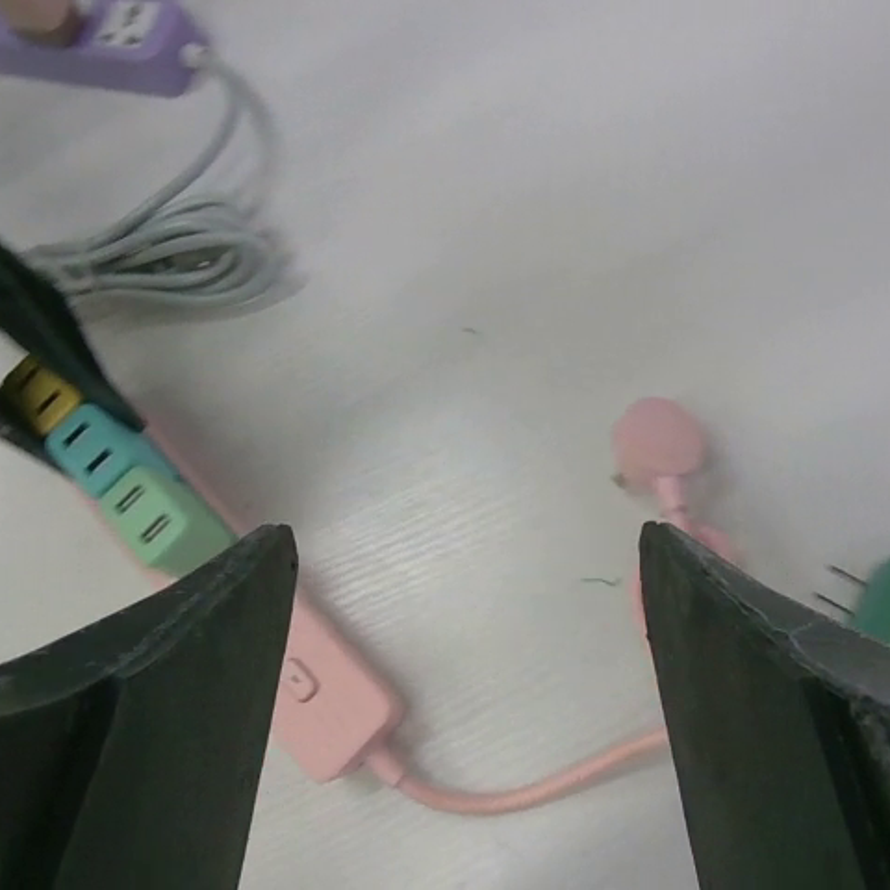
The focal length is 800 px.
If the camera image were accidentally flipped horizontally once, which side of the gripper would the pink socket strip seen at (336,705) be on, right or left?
right

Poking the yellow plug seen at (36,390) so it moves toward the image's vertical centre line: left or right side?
left

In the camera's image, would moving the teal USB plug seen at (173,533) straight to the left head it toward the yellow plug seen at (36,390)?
yes

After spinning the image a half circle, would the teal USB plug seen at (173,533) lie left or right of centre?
right

